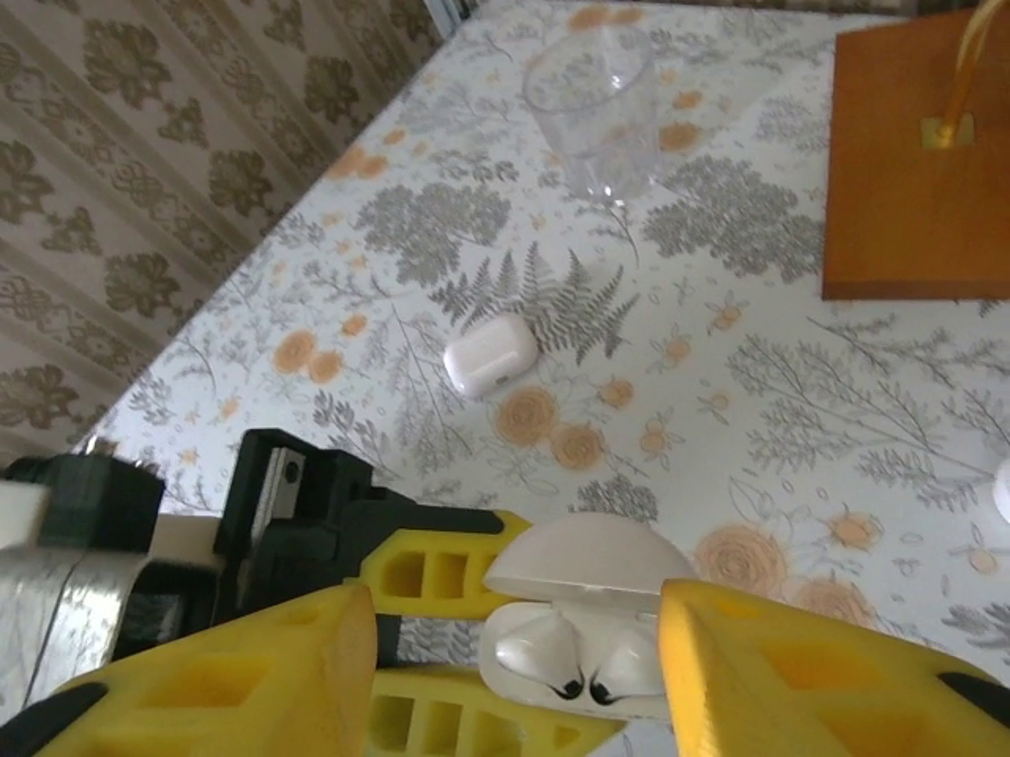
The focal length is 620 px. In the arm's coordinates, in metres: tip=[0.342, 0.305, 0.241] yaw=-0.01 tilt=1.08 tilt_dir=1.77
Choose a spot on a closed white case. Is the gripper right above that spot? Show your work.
Closed white case: pixel (491, 355)
Spot straight below the gripper: (591, 660)
Gap right in the picture ≈ -0.087 m
Gap up in the picture ≈ 0.208 m
Picture right, in the arm's axes = (cos(yaw), sin(yaw)) = (cos(-0.01), sin(-0.01)) = (1.000, -0.010)
Picture up, in the arm's axes = (-sin(yaw), cos(yaw)) = (0.010, 1.000)
Move = gap right × picture right + gap up × picture up = -0.087 × (1.000, -0.010) + 0.208 × (0.010, 1.000) = (-0.085, 0.209) m
Target = tip + move = (0.342, 0.305) + (-0.085, 0.209) = (0.257, 0.514) m
Distance to move = √((-0.085)² + 0.209²) = 0.226 m
Lined up (within 0.02 m)? 0.226 ≥ 0.02, so no
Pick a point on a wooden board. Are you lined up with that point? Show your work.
Wooden board: pixel (923, 158)
Spot straight below the gripper: (591, 660)
Gap right in the picture ≈ 0.177 m
Gap up in the picture ≈ 0.272 m
Picture right, in the arm's axes = (cos(yaw), sin(yaw)) = (cos(-0.01), sin(-0.01)) = (1.000, -0.010)
Picture up, in the arm's axes = (-sin(yaw), cos(yaw)) = (0.010, 1.000)
Move = gap right × picture right + gap up × picture up = 0.177 × (1.000, -0.010) + 0.272 × (0.010, 1.000) = (0.180, 0.270) m
Target = tip + move = (0.342, 0.305) + (0.180, 0.270) = (0.522, 0.575) m
Distance to move = √(0.180² + 0.270²) = 0.324 m
Lined up (within 0.02 m)? 0.324 ≥ 0.02, so no
